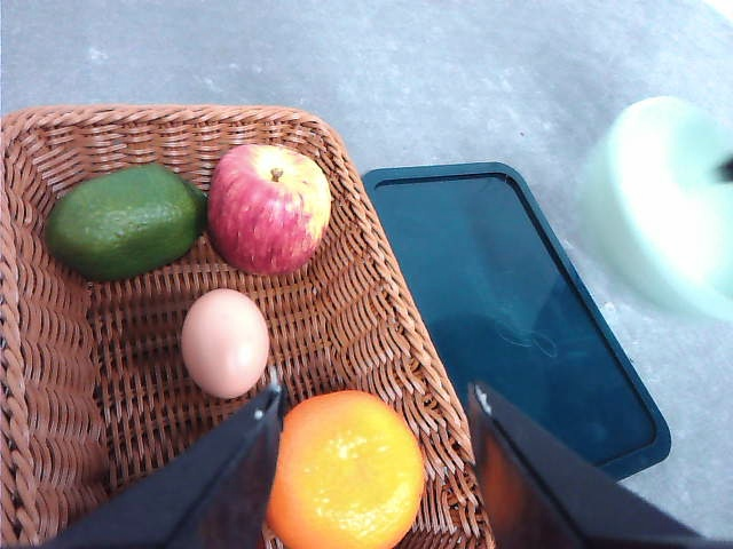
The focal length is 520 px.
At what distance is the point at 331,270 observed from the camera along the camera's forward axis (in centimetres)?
33.3

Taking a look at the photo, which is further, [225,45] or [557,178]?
[557,178]

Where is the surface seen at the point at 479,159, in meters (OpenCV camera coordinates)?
(0.091, -0.106, 0.484)

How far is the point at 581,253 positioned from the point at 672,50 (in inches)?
19.71

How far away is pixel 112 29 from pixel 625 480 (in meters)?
0.51

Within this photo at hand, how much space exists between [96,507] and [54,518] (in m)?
0.04

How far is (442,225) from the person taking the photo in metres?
0.42

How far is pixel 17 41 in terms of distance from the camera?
0.38 m

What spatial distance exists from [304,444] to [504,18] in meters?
0.60

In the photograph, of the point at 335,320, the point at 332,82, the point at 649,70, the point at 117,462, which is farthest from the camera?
the point at 649,70

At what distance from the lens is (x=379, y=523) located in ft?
0.73

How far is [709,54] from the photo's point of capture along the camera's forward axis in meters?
0.80

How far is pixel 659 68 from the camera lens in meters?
0.71

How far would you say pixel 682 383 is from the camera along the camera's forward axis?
415 mm

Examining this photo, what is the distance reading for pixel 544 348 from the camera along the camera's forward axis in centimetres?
38.6

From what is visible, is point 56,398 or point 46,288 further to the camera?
point 46,288

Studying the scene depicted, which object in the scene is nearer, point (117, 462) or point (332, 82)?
point (117, 462)

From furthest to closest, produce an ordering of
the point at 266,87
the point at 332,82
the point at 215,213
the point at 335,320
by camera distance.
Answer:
the point at 332,82 → the point at 266,87 → the point at 335,320 → the point at 215,213

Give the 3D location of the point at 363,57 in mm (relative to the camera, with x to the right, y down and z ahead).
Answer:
(-17, -212, 512)

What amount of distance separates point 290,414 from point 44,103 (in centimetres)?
28.9

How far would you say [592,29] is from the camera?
0.71m

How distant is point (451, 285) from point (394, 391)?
12.4cm

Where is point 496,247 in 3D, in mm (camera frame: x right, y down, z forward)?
(95, -21, 426)
